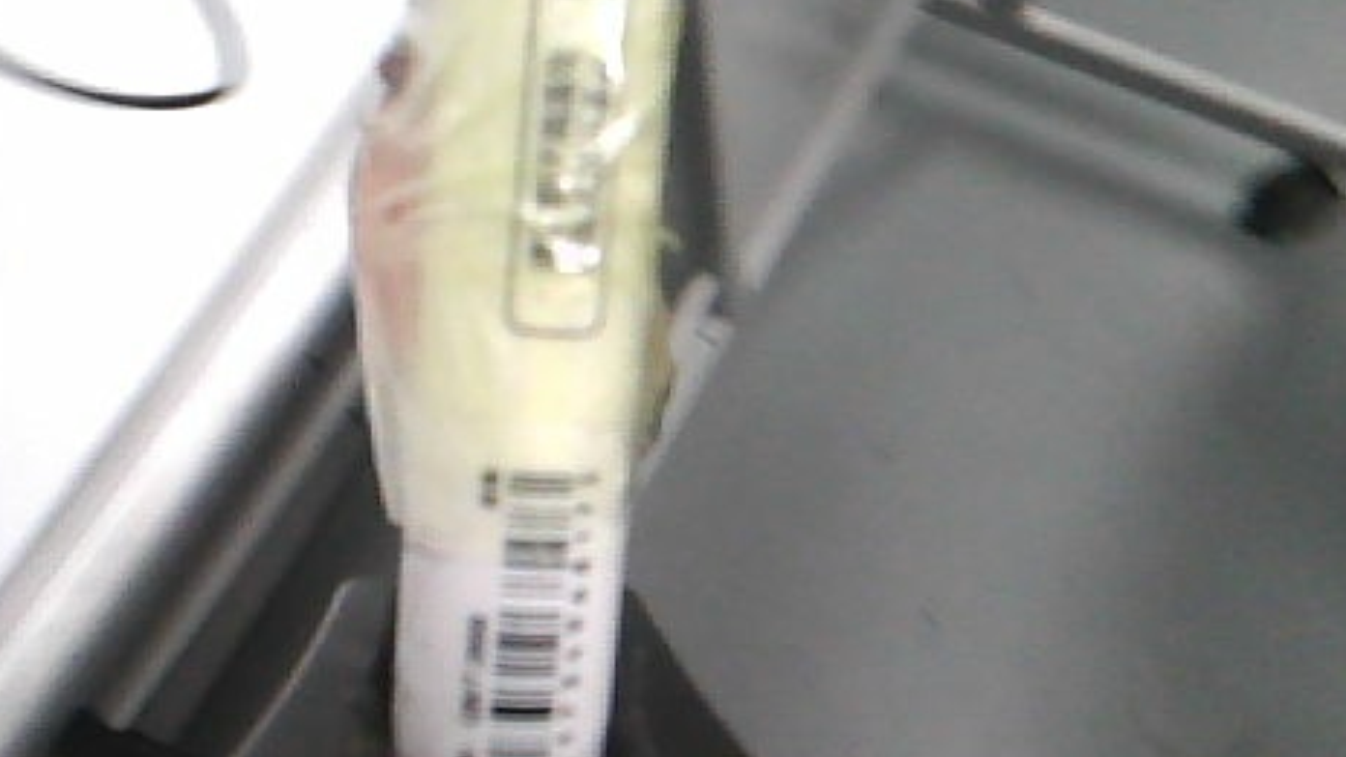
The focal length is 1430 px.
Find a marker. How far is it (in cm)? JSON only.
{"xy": [512, 146], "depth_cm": 8.4}
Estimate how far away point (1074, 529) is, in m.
1.031
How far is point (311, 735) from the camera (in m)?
0.087
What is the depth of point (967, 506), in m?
1.051
